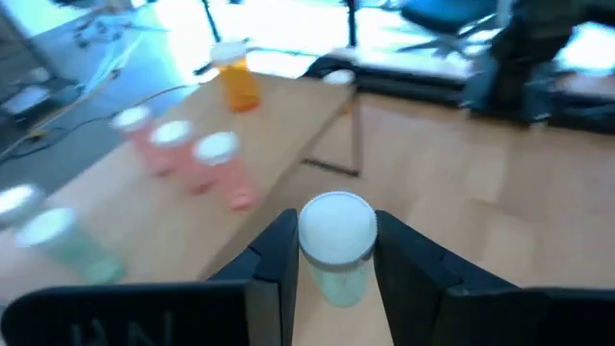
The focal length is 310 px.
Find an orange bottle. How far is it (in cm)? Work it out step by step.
Location: (242, 92)
Opposite edges: (225, 42), (246, 110)
Size in pixels = √((246 - 225)² + (110 - 42)²) = 71 px
Actual size ≈ 7.4 cm
Depth = focal length × actual size / size in pixels = 310 × 7.4 / 71 = 32.3 cm
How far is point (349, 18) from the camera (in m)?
2.04
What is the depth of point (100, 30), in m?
3.85
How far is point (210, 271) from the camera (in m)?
0.22
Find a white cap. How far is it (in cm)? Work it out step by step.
Location: (216, 148)
Opposite edges: (194, 156), (239, 141)
Size in pixels = √((239 - 194)² + (156 - 141)²) = 47 px
Actual size ≈ 3.1 cm
Depth = focal length × actual size / size in pixels = 310 × 3.1 / 47 = 20.4 cm
